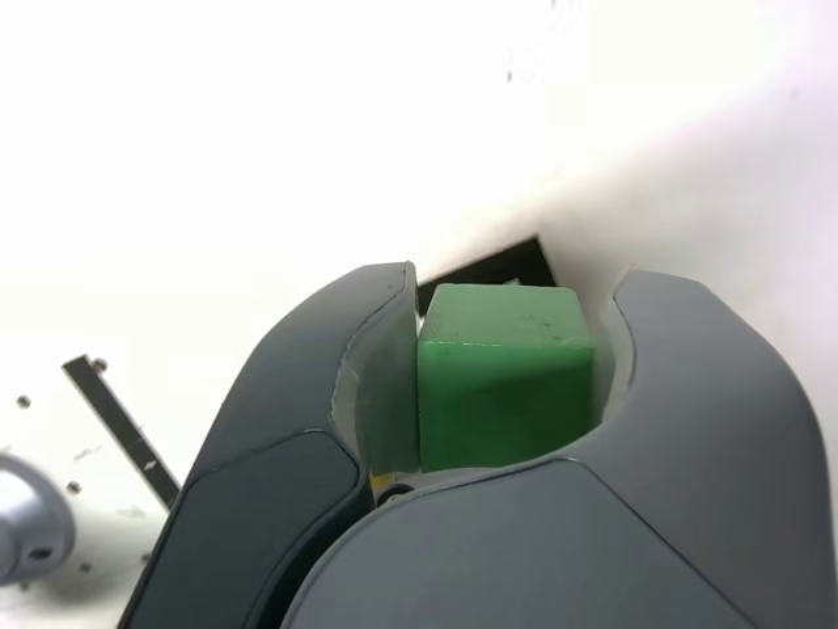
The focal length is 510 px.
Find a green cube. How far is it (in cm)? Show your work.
Location: (504, 357)
Edges: (418, 378), (592, 378)
Span in pixels = 592 − 418 = 174 px
Physical span ≈ 3.6 cm
Distance = focal length × physical span / span in pixels = 510 × 3.6 / 174 = 10.6 cm
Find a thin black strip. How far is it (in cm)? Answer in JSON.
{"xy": [85, 379], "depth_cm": 31.0}
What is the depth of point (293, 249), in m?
0.271
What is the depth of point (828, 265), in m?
0.250
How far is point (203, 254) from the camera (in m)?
0.277
